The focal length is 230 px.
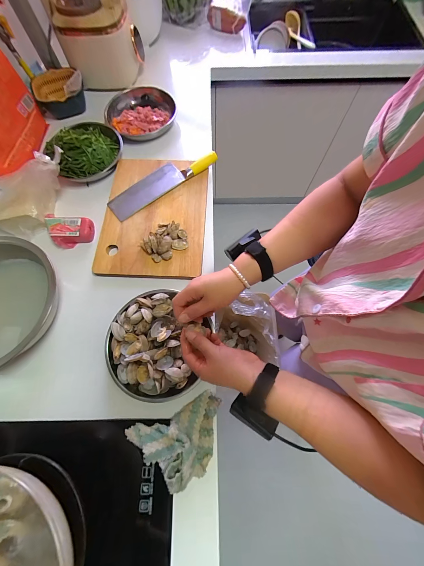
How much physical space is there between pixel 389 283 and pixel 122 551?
0.661m

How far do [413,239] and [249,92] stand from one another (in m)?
1.031

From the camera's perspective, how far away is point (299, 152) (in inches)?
48.30

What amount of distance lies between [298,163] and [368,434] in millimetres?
1360

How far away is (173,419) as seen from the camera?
433 millimetres

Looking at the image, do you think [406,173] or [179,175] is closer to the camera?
[406,173]

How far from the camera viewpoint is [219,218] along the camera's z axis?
70.00 inches

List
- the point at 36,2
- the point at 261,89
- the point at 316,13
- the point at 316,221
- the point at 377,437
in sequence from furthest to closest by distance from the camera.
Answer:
the point at 316,13 → the point at 261,89 → the point at 36,2 → the point at 316,221 → the point at 377,437

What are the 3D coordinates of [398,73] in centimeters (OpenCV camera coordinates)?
(74.5, -83.5, 93.3)

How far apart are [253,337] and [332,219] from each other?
0.485 m

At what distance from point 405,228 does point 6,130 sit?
0.902 metres

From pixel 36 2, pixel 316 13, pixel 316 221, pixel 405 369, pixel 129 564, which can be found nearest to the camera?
pixel 405 369

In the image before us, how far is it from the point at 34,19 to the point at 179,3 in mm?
586

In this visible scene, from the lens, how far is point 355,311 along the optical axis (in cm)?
27.1

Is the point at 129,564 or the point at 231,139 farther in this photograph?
the point at 231,139

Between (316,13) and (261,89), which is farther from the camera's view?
(316,13)

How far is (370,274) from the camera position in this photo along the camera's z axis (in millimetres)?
286

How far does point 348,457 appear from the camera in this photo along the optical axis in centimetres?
26.9

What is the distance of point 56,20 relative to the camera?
67.3 cm

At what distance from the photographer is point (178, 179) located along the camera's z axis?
62.7 cm

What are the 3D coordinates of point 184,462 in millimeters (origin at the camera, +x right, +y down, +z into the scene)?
(-47, 303, 394)

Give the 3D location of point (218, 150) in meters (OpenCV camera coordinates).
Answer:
(0.029, -0.616, 1.088)

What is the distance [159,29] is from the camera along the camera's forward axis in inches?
37.80
